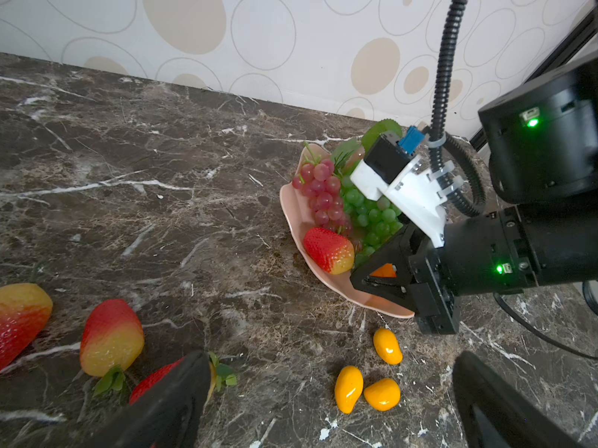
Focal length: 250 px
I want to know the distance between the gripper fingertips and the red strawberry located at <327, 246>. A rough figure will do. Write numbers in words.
Seventeen centimetres

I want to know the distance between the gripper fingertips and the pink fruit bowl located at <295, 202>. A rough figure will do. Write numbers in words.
Twenty-three centimetres

